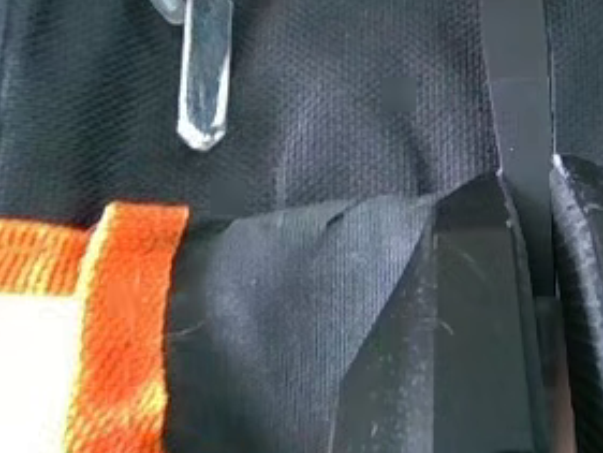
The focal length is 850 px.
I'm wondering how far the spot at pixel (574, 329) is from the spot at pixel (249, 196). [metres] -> 0.055 m
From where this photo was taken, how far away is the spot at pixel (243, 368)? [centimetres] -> 10.8 cm
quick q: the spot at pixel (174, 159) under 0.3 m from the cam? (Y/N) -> Y
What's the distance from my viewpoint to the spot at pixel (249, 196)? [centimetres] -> 11.9 cm
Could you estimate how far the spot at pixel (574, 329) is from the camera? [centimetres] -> 7.6 cm
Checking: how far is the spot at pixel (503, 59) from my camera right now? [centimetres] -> 10.2 cm
